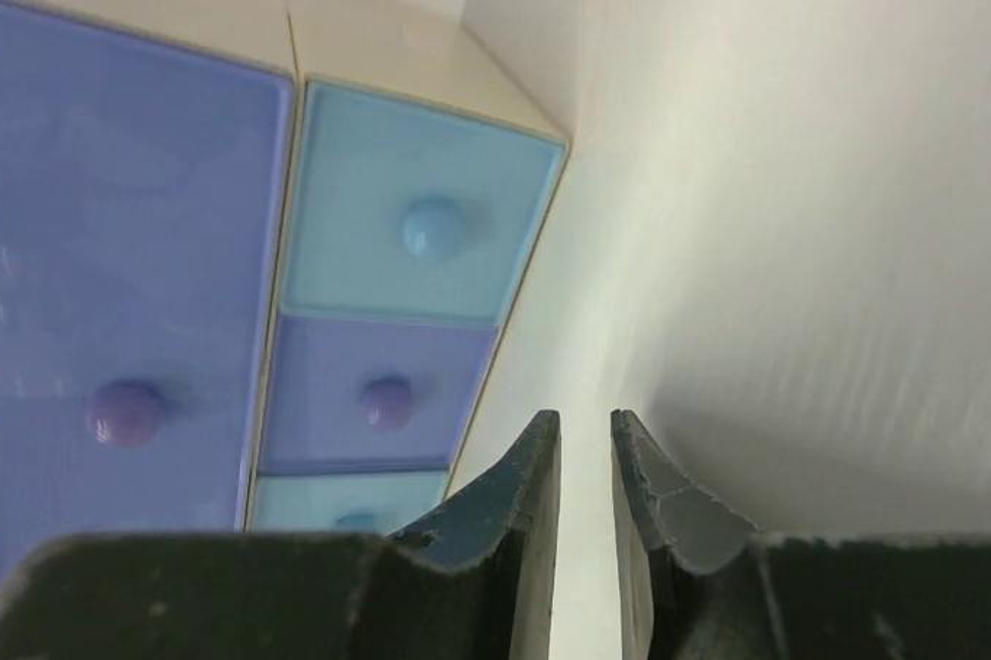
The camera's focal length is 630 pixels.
| the blue drawer @ x=135, y=130 lateral position vs fingertips | 4.3 in to the left |
| the blue drawer @ x=135, y=130 depth from viewpoint | 6.0 in |
